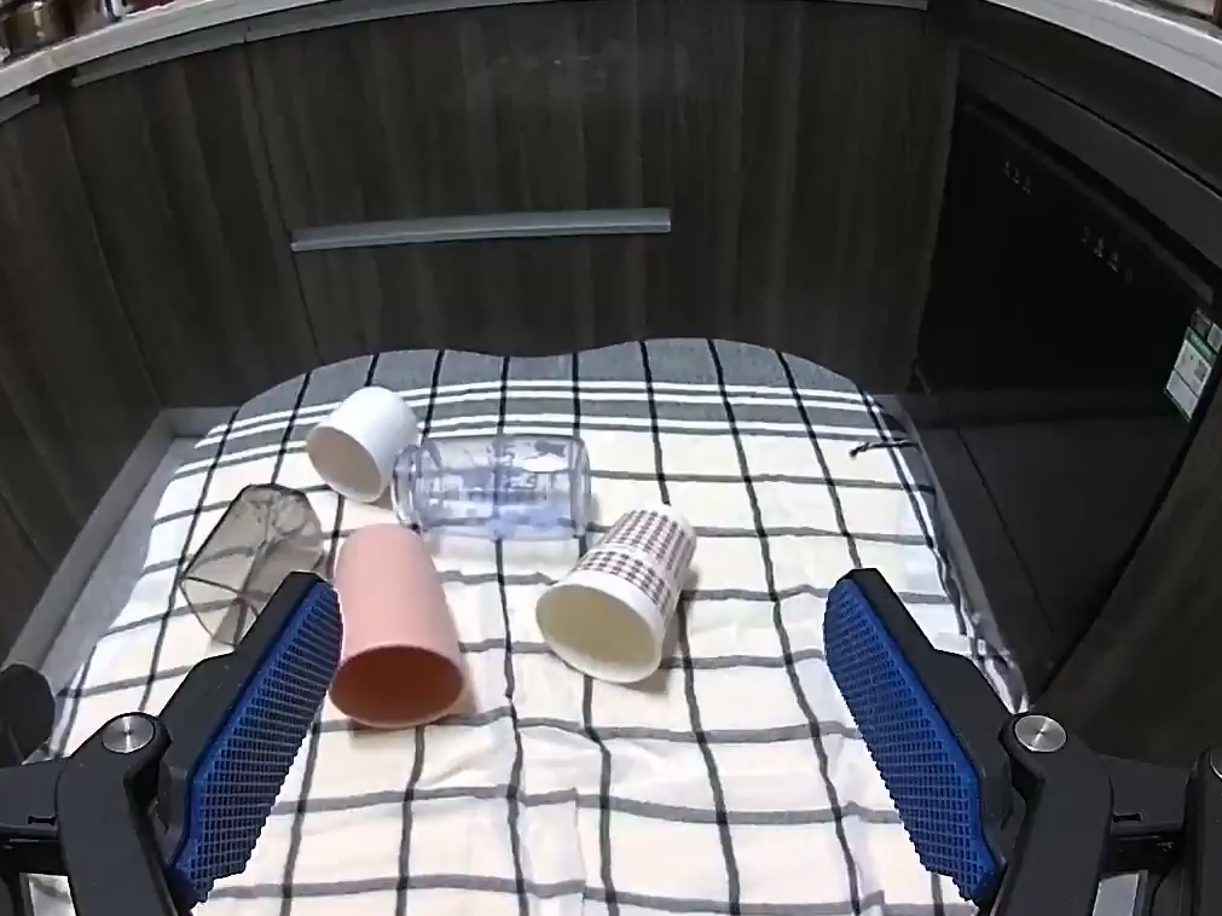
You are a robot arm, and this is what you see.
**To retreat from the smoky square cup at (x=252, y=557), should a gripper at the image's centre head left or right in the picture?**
right

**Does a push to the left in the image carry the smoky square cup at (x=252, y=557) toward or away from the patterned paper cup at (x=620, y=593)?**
away from

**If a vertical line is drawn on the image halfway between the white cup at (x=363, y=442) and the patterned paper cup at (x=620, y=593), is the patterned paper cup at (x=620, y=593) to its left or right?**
right

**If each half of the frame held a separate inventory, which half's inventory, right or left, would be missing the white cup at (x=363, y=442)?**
right

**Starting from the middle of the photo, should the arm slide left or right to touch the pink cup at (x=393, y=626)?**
left

